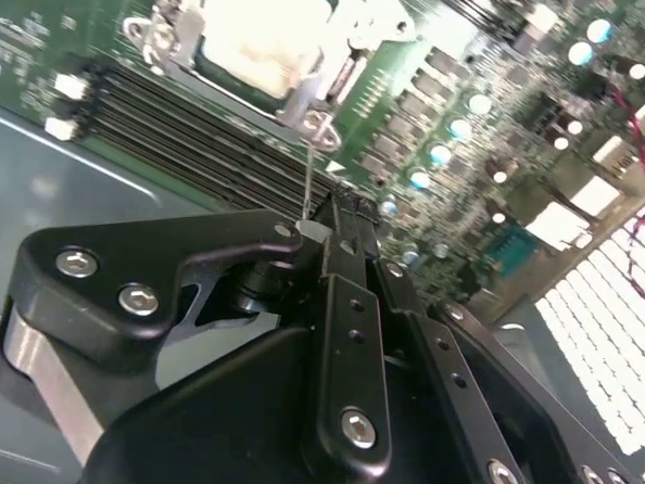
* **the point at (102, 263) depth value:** 7.2 centimeters.
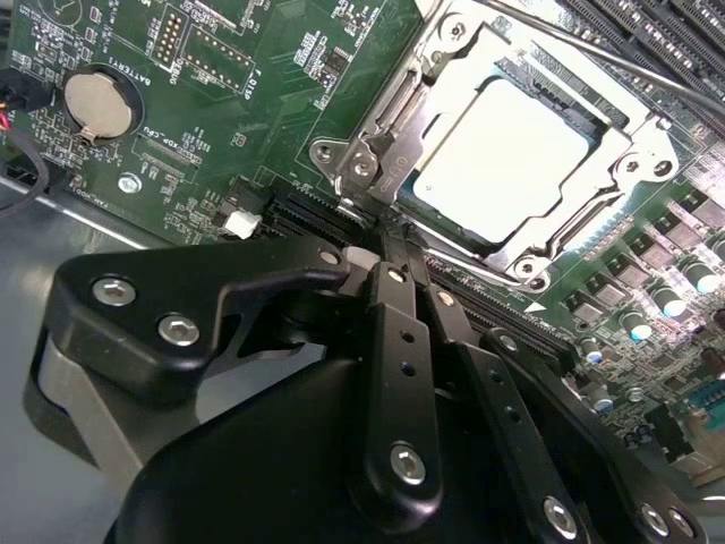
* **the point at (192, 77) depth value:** 13.5 centimeters.
